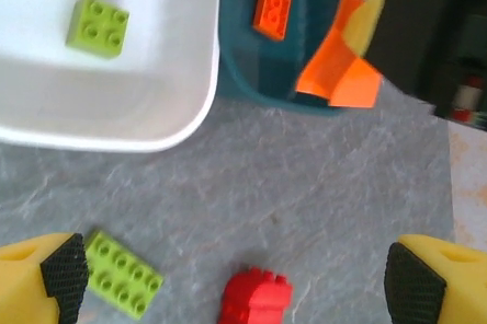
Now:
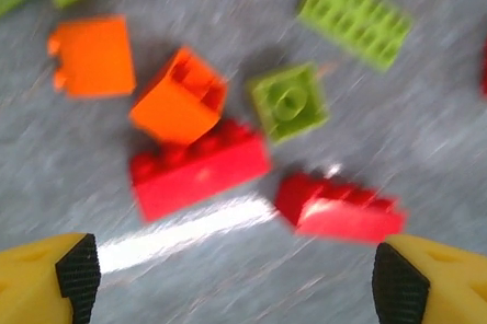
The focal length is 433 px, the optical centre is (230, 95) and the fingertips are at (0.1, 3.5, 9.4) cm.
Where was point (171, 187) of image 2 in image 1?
out of view
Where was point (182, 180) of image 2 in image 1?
out of view
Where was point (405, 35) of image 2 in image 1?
[157, 289]
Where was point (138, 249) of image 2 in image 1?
out of view
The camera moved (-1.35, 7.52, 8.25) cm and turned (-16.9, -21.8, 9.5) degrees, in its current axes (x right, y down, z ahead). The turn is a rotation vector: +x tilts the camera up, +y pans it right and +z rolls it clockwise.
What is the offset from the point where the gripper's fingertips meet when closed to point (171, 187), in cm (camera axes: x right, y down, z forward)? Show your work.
In image 1: out of view, so can't triangulate
Estimated depth ≈ 19.2 cm
Right of the camera = (x - centre x) × depth / focal length = (171 - 230) × 19.2 / 433 = -2.6 cm
Down from the camera = (y - centre y) × depth / focal length = (187 - 95) × 19.2 / 433 = 4.1 cm
Offset = (right, down, depth) - fingertips = (-2.6, 4.1, 19.2) - (0.1, 3.5, 9.4) = (-2.7, 0.6, 9.8) cm
Between the fingers? no
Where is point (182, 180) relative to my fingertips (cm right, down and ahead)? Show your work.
In image 1: out of view, so can't triangulate
Estimated depth ≈ 19.3 cm
Right of the camera = (x - centre x) × depth / focal length = (182 - 230) × 19.3 / 433 = -2.1 cm
Down from the camera = (y - centre y) × depth / focal length = (180 - 95) × 19.3 / 433 = 3.8 cm
Offset = (right, down, depth) - fingertips = (-2.1, 3.8, 19.3) - (0.1, 3.5, 9.4) = (-2.2, 0.3, 9.9) cm
Between the fingers? no
